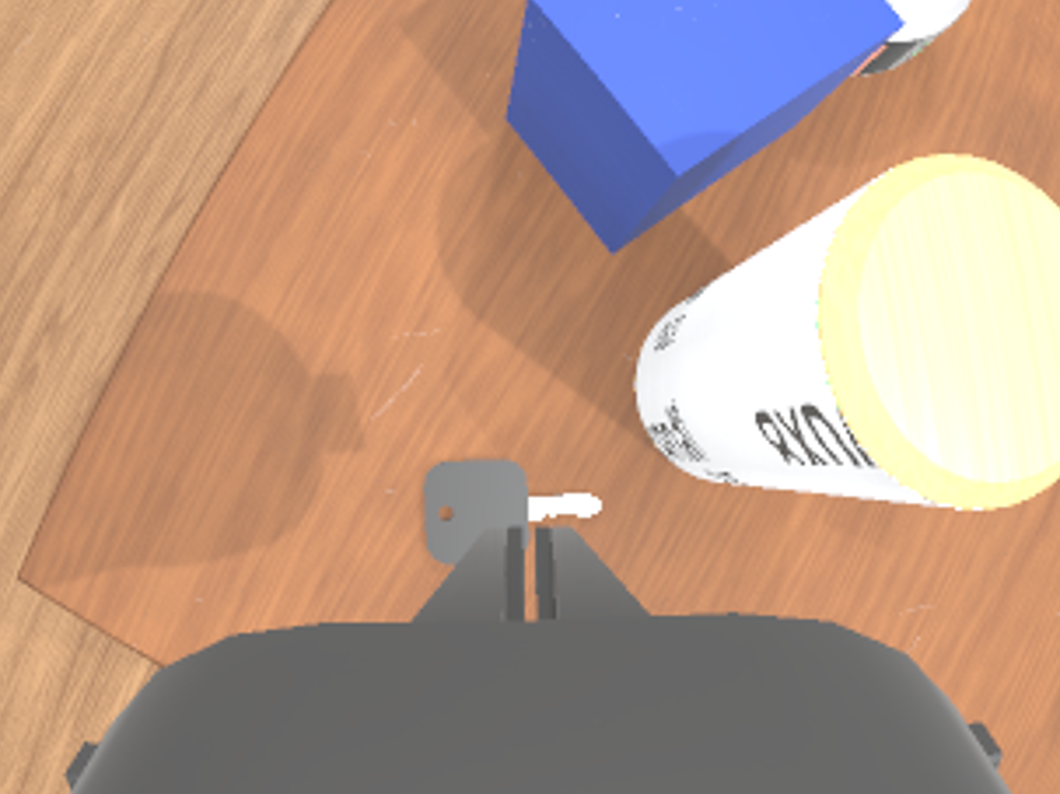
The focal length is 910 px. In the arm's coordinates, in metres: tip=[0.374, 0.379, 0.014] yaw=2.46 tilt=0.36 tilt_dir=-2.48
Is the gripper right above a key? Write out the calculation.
Key: at (484, 501)
Going straight down, the gripper lands at: (493, 503)
Error right in the picture ~ -0.002 m
Error up in the picture ~ 0.001 m
Picture right, in the arm's axes = (cos(yaw), sin(yaw)) = (cos(2.46), sin(2.46)) = (-0.777, 0.630)
Picture up, in the arm's axes = (-sin(yaw), cos(yaw)) = (-0.630, -0.777)
Move = error right * picture right + error up * picture up = -0.002 * (-0.777, 0.630) + 0.001 * (-0.630, -0.777) = (0.001, -0.002) m
Goal = tip + move = (0.374, 0.379) + (0.001, -0.002) = (0.375, 0.377) m
Distance to move = sqrt(0.001**2 + (-0.002)**2) = 0.002 m
Lined up (within 0.02 m)? 0.002 < 0.02, so yes
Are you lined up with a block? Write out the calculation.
Block: at (687, 50)
Going straight down, the gripper lands at: (493, 503)
Error right in the picture ~ 0.039 m
Error up in the picture ~ 0.096 m
Picture right, in the arm's axes = (cos(yaw), sin(yaw)) = (cos(2.46), sin(2.46)) = (-0.777, 0.630)
Picture up, in the arm's axes = (-sin(yaw), cos(yaw)) = (-0.630, -0.777)
Move = error right * picture right + error up * picture up = 0.039 * (-0.777, 0.630) + 0.096 * (-0.630, -0.777) = (-0.091, -0.050) m
Goal = tip + move = (0.374, 0.379) + (-0.091, -0.050) = (0.283, 0.329) m
Distance to move = sqrt((-0.091)**2 + (-0.050)**2) = 0.104 m
Lined up (within 0.02 m)? 0.104 >= 0.02, so no
